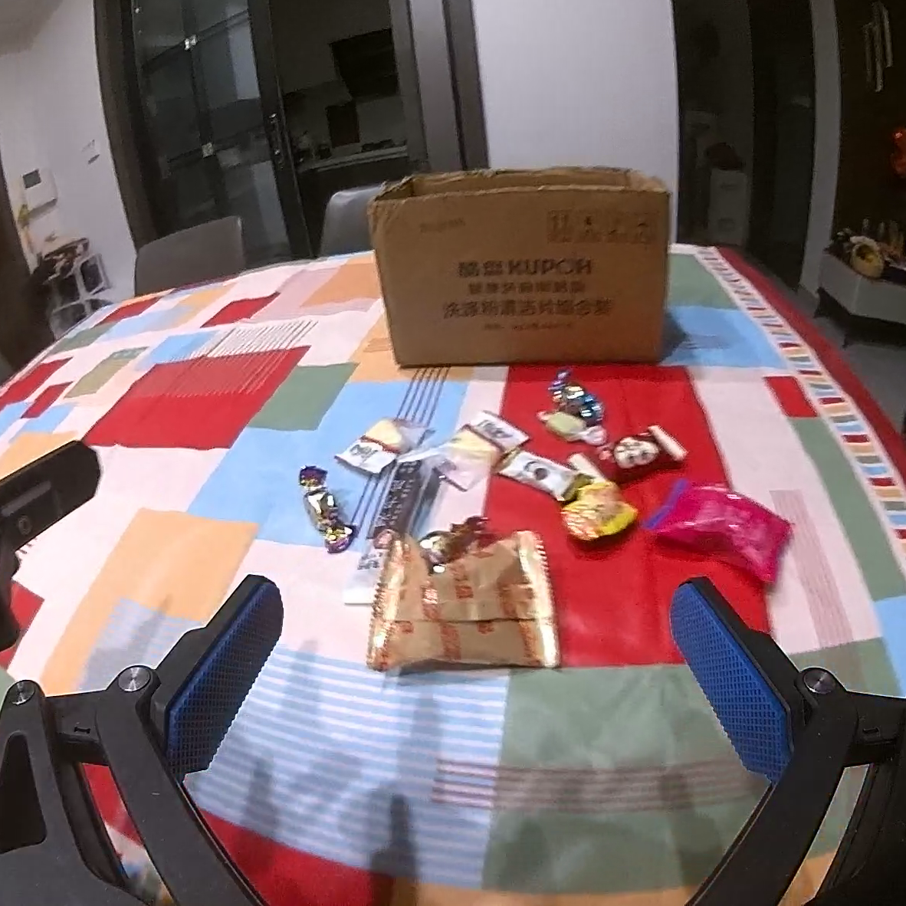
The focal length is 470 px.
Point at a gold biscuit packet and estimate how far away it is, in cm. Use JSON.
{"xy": [484, 613], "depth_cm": 19.4}
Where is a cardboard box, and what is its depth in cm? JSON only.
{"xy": [493, 264], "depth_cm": 34.5}
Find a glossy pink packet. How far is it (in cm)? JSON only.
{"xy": [714, 520], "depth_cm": 22.1}
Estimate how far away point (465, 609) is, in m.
0.193
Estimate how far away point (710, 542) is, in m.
0.225
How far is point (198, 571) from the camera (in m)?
0.254
